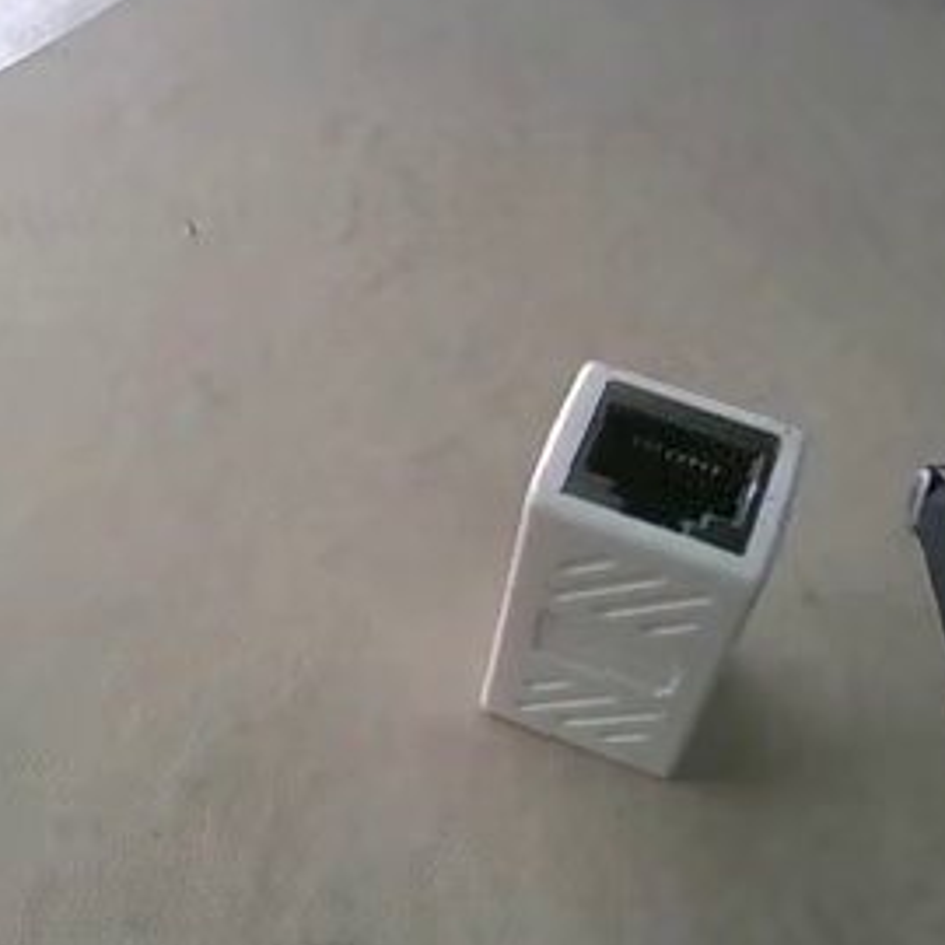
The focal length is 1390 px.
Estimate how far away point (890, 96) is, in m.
0.200
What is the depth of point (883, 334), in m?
0.170
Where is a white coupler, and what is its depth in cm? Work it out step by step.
Location: (638, 568)
Edge pixels: (520, 531), (751, 611)
Size in pixels = sqrt((751 - 520)^2 + (611 - 531)^2) = 244 px
Real size ≈ 2.0 cm
Distance = focal length * real size / size in pixels = 1390 * 2.0 / 244 = 11.4 cm
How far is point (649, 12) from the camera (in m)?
0.214
